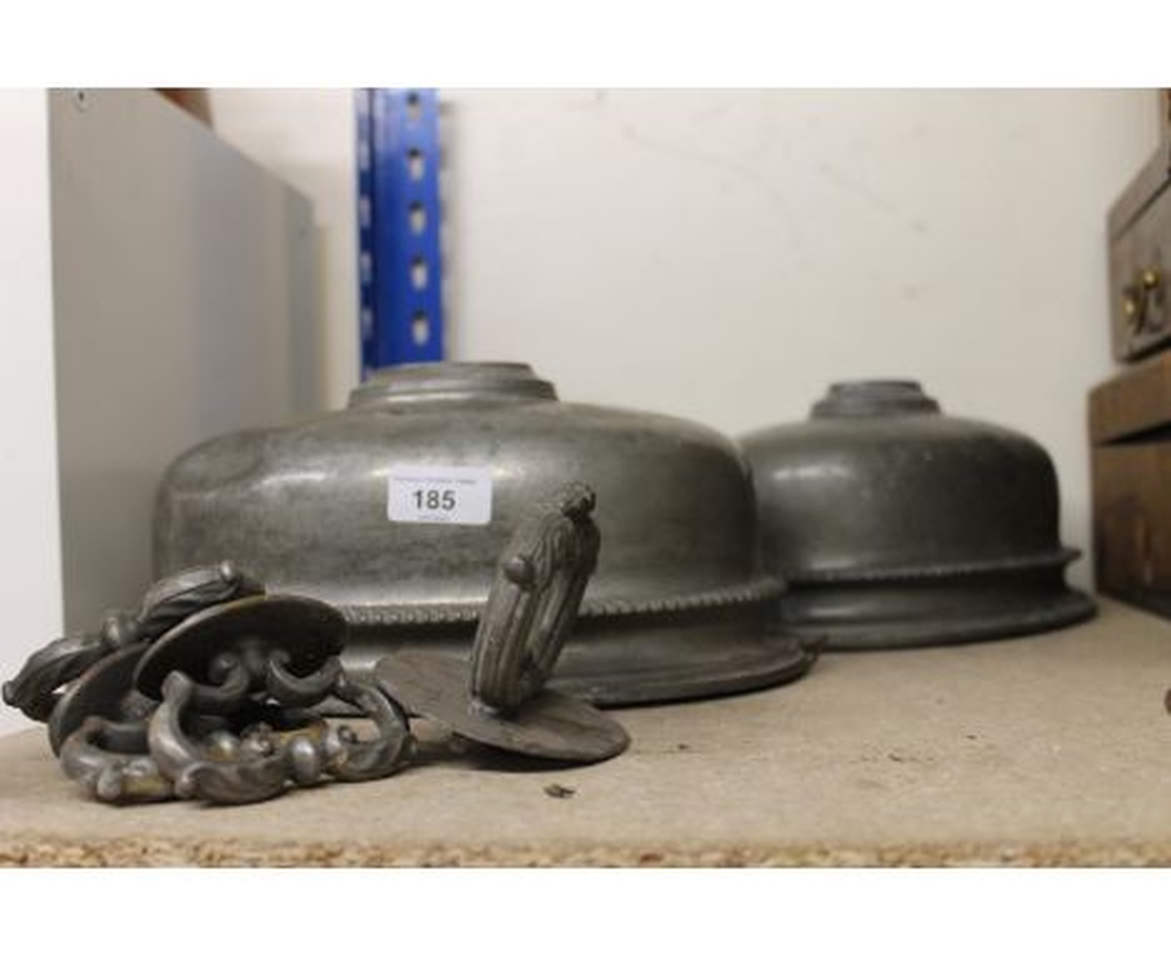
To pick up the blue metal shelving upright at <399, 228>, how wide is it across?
59 millimeters
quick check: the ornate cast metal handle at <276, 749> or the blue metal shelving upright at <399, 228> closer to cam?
the ornate cast metal handle
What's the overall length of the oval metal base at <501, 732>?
121 millimeters
